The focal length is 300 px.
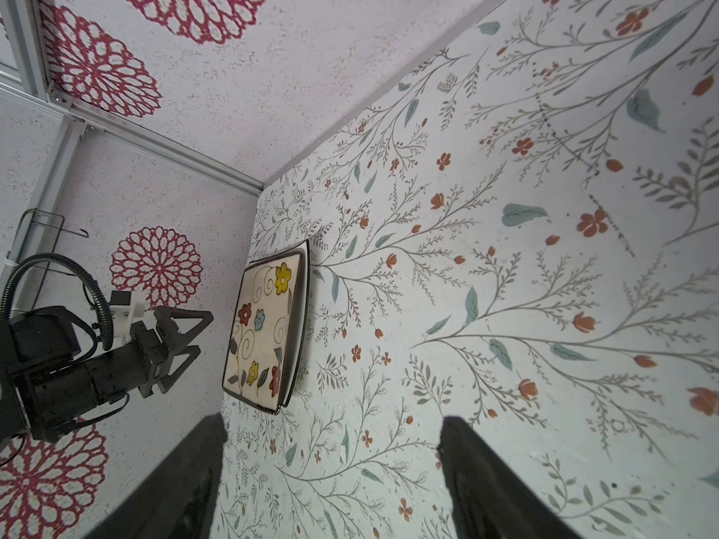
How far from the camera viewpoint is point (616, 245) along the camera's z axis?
0.651 ft

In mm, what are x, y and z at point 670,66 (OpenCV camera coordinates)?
(188, -116, 199)

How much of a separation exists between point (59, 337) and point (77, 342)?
0.77 inches

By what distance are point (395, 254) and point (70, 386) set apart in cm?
39.2

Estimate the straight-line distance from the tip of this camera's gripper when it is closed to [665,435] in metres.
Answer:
0.18

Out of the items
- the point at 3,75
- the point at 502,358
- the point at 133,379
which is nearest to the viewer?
the point at 502,358

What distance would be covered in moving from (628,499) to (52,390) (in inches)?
19.47

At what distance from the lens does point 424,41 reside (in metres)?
0.39

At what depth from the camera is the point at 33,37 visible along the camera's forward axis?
14.61 inches

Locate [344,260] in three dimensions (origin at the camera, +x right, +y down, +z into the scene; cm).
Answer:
(-2.2, -1.2, 39.8)

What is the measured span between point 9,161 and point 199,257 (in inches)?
13.33

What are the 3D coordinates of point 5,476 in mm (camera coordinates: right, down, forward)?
(-551, 301, 427)

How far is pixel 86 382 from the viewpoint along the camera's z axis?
1.075ft

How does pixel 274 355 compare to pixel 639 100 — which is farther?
pixel 274 355

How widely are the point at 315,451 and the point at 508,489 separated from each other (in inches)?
13.37

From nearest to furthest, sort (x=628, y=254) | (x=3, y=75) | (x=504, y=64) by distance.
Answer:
(x=628, y=254) < (x=504, y=64) < (x=3, y=75)

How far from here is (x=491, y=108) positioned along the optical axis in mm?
285

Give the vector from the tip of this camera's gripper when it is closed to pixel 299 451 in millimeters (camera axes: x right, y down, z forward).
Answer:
(-68, 165, 283)

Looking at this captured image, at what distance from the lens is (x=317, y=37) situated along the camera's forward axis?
397 millimetres

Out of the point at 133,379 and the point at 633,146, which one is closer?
the point at 633,146

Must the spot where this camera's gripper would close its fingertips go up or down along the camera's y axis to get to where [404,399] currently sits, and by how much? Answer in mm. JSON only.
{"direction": "down", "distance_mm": 63}

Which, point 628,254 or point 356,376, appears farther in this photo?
point 356,376

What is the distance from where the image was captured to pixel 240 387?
1.548 ft

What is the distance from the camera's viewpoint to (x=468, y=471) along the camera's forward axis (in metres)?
0.08

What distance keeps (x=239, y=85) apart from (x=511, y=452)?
56.0 centimetres

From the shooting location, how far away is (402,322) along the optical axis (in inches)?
12.02

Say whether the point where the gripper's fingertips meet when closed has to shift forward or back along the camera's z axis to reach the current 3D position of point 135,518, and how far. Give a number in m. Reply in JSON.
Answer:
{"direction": "back", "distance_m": 0.040}
